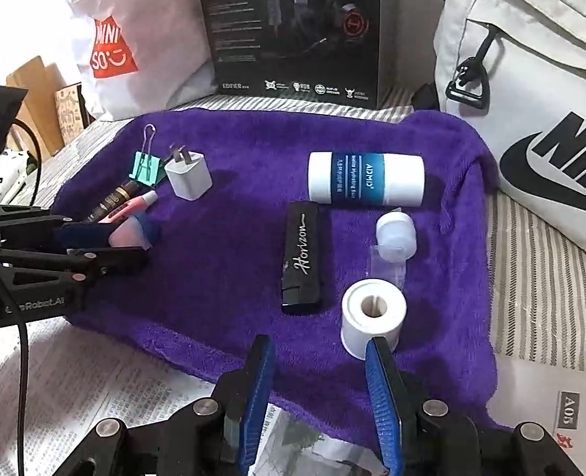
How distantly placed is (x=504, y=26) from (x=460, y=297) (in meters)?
0.193

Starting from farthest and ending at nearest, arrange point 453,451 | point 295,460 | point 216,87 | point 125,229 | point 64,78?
point 64,78 > point 216,87 > point 125,229 > point 295,460 > point 453,451

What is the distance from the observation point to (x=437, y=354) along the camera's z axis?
0.143m

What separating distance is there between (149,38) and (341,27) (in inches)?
8.52

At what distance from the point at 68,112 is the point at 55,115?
0.264 ft

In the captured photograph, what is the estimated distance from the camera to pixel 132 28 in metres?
0.280

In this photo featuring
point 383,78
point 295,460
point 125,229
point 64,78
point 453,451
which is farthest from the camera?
point 64,78

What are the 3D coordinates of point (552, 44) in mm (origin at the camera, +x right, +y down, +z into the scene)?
(169, -138, 140)

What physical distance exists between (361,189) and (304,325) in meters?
0.093

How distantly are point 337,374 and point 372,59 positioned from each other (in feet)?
0.961

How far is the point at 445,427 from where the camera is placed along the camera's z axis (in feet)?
0.207

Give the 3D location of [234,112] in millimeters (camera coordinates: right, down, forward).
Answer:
(-55, -114, 281)

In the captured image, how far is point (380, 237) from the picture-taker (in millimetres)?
184

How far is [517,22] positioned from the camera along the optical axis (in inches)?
6.02

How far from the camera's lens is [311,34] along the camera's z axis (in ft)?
0.974

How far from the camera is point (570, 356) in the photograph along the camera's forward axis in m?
0.134

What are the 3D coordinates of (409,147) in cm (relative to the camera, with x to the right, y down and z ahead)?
(8.7, -7.0, 23.2)

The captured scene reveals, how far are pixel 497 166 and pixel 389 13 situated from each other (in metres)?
0.205

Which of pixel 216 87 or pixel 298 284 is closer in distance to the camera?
pixel 298 284

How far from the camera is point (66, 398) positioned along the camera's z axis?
6.11 inches

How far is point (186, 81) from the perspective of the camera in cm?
38.2

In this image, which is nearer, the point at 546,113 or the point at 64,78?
the point at 546,113

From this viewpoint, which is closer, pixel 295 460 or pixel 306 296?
pixel 295 460
